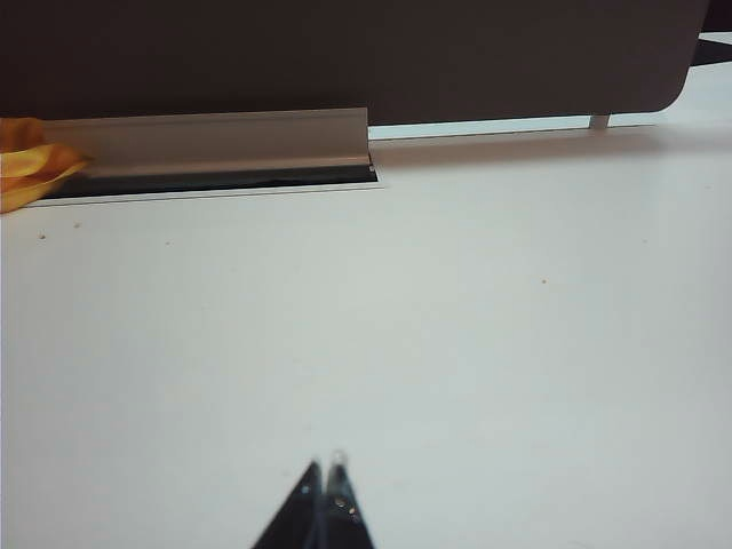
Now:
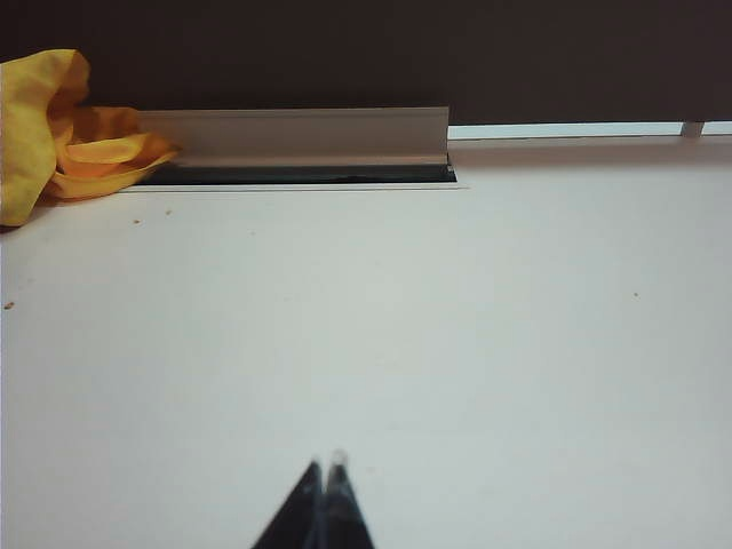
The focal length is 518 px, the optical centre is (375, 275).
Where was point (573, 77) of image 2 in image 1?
[486, 75]
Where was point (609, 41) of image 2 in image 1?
[516, 40]
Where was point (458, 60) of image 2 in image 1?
[374, 61]
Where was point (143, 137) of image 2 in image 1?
[49, 148]
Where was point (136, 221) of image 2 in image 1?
[43, 236]
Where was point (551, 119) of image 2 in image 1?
[468, 117]
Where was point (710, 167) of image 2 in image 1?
[615, 157]
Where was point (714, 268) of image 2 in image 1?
[618, 252]
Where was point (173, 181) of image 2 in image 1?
[84, 192]
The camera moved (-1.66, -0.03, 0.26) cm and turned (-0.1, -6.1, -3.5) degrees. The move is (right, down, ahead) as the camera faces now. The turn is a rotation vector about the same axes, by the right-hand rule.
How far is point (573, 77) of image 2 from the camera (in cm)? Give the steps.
Match in image 1: (486, 75)
Lens distortion: small
With the camera's turn undone = (486, 75) rotated by (0.1, 6.1, 3.5) degrees = (558, 77)
Disparity in x = 558 − 573 = -15 px
Pixels from centre = 558 − 375 = 183 px
Depth = (focal length × move right − pixels from centre × move ahead) / disparity = (518 × (-1.66) − 183 × 0.26) / (-15) = (-859.88 − 47.58) / (-15) = -907.46 / (-15) = 60.5 cm
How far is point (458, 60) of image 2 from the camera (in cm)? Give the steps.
Match in image 1: (374, 61)
Lens distortion: small
With the camera's turn undone = (374, 61) rotated by (0.1, 6.1, 3.5) degrees = (443, 61)
Disparity in x = 443 − 458 = -15 px
Pixels from centre = 443 − 375 = 68 px
Depth = (focal length × move right − pixels from centre × move ahead) / disparity = (518 × (-1.66) − 68 × 0.26) / (-15) = (-859.88 − 17.68) / (-15) = -877.56 / (-15) = 58.5 cm
